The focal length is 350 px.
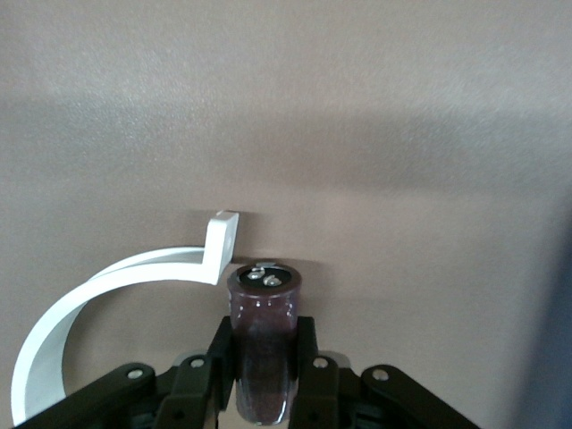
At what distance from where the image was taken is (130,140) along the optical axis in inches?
5.79

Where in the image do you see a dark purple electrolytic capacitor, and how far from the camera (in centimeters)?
(265, 305), 12.9 centimeters

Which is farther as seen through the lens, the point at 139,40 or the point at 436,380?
the point at 436,380

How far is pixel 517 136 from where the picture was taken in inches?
5.57

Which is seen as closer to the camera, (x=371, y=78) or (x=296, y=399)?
(x=296, y=399)

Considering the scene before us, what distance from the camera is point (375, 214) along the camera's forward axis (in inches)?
5.98

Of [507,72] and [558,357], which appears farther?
[558,357]

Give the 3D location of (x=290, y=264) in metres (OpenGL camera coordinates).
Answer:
(0.001, -0.021, -0.159)

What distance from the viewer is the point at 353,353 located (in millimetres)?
171

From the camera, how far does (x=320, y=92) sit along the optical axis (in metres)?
0.140

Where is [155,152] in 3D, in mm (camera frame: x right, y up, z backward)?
(-57, 28, -148)

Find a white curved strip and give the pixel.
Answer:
(117, 286)

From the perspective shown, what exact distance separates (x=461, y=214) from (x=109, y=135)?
0.156 meters

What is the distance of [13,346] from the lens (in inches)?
6.96

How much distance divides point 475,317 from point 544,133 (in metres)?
0.087

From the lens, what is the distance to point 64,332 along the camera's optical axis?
15.9cm

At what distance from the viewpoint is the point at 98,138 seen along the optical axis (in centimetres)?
14.7

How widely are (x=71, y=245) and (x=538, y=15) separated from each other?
0.217 meters

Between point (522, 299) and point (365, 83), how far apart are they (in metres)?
0.123
